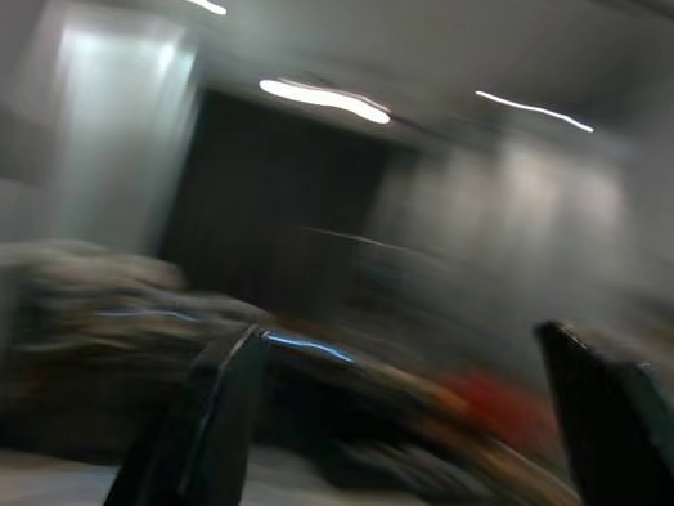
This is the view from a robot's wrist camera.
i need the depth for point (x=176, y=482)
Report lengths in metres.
0.067

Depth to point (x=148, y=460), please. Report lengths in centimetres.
6.9

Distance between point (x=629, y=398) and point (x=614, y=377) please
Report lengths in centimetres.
0.4

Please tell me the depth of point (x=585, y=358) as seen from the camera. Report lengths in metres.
0.085

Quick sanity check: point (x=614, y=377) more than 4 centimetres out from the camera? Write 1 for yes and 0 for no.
1

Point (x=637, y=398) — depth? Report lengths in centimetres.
7.5

